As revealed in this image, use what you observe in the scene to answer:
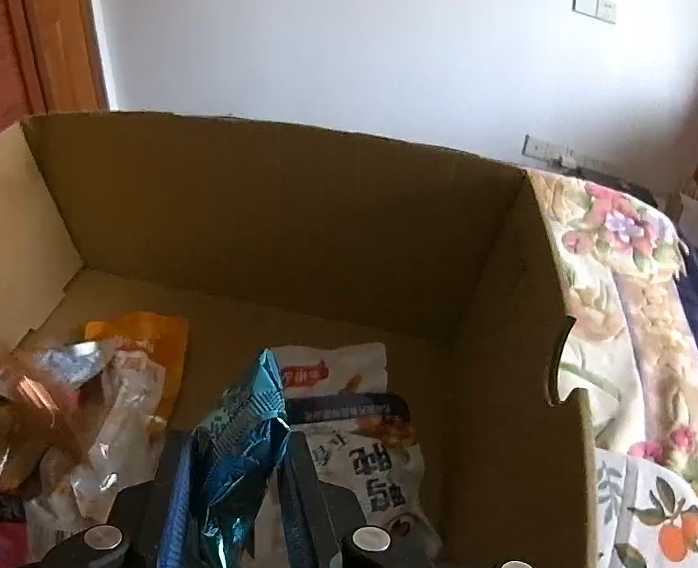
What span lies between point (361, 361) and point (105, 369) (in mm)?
139

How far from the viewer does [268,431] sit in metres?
0.105

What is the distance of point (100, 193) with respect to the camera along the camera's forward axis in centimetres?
27.6

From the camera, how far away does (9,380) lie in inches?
8.13

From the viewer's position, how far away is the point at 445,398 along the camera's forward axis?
26.9cm

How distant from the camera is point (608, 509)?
22.4 centimetres

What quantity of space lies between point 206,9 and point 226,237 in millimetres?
1748

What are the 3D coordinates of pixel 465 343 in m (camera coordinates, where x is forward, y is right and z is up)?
(0.270, 0.067, -0.032)

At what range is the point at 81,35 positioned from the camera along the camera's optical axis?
1584mm

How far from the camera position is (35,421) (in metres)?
0.195

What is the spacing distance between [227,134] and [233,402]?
170 mm

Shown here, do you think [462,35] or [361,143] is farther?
[462,35]

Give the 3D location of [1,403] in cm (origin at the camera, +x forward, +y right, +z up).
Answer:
(19.2, -17.0, -5.9)

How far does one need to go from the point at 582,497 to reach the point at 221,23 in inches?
76.67

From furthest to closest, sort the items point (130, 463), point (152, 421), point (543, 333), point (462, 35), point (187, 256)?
point (462, 35), point (187, 256), point (152, 421), point (130, 463), point (543, 333)

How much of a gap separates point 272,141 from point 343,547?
20.8 cm

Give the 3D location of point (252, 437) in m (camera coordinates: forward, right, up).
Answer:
(0.104, -0.021, -0.034)

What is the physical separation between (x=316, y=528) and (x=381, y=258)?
20.6cm

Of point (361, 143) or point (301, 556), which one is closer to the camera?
point (301, 556)

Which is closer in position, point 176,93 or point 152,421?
point 152,421

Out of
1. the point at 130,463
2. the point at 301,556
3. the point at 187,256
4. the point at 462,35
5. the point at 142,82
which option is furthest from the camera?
the point at 142,82

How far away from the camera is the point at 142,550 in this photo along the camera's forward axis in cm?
6.5

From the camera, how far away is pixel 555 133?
1.697 meters
